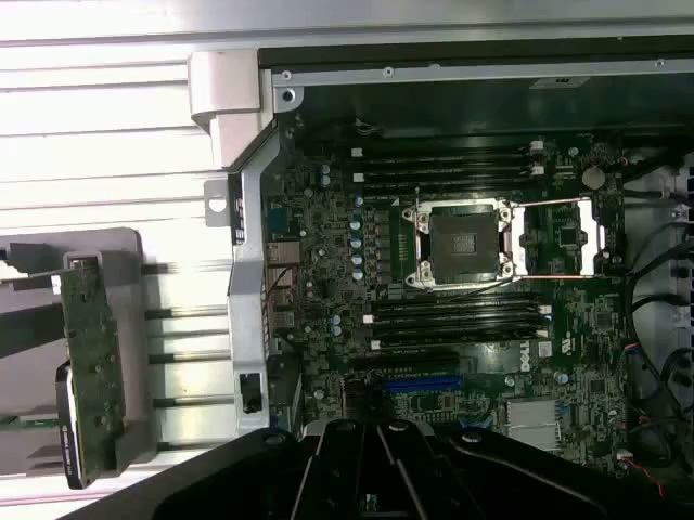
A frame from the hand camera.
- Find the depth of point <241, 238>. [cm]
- Point <241, 238> sits 22.3 cm from the camera.
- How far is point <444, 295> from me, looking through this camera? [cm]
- The depth of point <444, 295> is 36.3 cm.
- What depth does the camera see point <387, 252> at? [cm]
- From where the picture was taken, point <387, 252> is about 35.6 cm away.
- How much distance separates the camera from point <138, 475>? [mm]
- The distance from the camera to point <138, 475> is 378 mm.
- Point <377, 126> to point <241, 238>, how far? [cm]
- Measured point to point, point <377, 126> and point <241, 238> are 15.8 cm apart.
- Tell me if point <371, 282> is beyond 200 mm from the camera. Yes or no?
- yes
